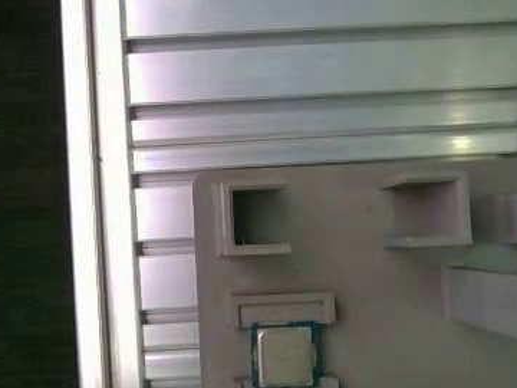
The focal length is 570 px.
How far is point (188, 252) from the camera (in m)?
0.333
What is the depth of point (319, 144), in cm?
33.6
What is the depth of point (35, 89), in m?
1.187
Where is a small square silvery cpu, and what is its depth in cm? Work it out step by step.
Position in the image: (285, 349)
Edges: (251, 357), (317, 354)
Size in pixels = sqrt((317 - 251)**2 + (357 - 354)**2) = 66 px
Actual size ~ 3.6 cm
Depth = focal length * actual size / size in pixels = 570 * 3.6 / 66 = 31.1 cm
